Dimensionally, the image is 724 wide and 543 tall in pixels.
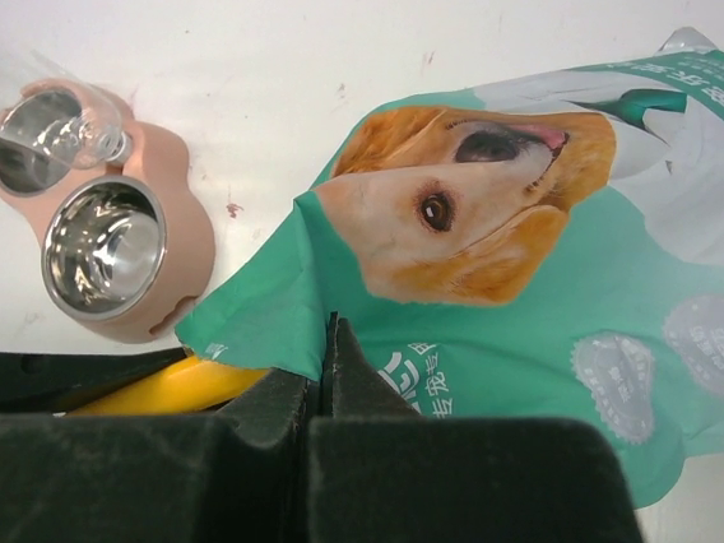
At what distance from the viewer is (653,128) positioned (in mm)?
245

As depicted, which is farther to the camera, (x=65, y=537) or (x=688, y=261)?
(x=688, y=261)

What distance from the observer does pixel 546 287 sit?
22.7 centimetres

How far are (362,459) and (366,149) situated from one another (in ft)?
0.573

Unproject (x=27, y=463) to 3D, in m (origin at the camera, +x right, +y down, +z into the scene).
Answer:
(-0.022, 0.013, 0.032)

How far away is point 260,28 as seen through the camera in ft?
1.645

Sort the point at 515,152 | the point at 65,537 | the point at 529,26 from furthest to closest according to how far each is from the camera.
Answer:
1. the point at 529,26
2. the point at 515,152
3. the point at 65,537

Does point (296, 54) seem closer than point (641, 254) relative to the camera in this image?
No

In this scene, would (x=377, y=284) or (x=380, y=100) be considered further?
(x=380, y=100)

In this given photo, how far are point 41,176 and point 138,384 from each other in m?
0.414

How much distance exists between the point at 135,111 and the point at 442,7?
0.332 m

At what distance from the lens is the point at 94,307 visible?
0.440 m

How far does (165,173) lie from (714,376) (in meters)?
0.443

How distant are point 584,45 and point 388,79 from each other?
0.546ft

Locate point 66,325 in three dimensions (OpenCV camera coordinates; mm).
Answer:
(-299, 55, 497)

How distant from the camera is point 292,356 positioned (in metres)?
0.112

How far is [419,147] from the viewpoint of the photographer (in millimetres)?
196

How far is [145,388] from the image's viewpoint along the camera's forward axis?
0.208 m

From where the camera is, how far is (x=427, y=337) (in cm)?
20.4

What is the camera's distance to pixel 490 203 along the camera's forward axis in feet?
0.656

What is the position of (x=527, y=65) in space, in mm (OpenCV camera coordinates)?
(140, -175, 423)

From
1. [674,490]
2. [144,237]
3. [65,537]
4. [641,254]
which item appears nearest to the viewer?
[65,537]

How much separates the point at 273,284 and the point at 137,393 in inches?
3.84
